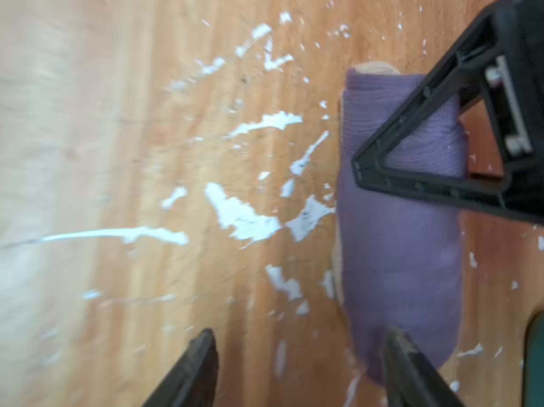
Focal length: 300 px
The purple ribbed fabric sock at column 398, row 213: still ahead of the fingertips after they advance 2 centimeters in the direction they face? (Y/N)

Y

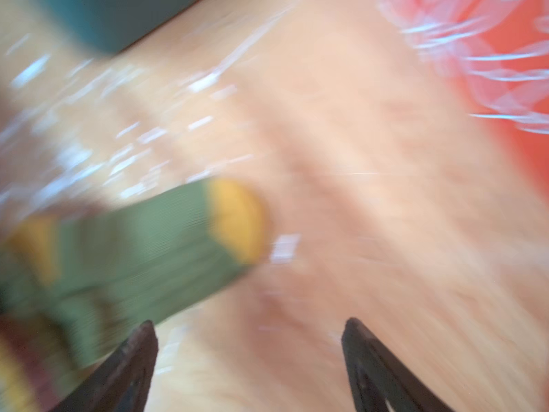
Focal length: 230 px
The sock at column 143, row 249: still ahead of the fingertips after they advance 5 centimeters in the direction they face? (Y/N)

Y

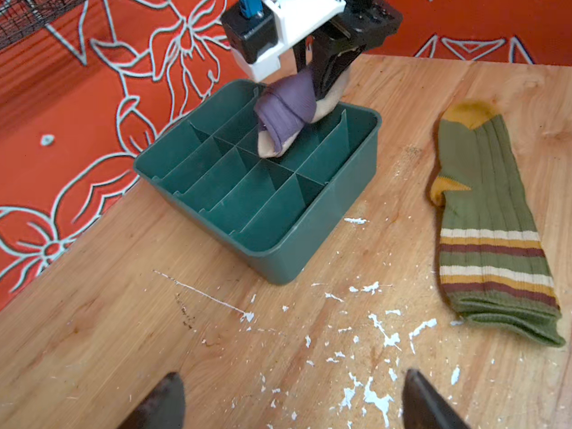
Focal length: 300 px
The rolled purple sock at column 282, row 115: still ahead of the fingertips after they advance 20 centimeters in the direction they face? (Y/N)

Y

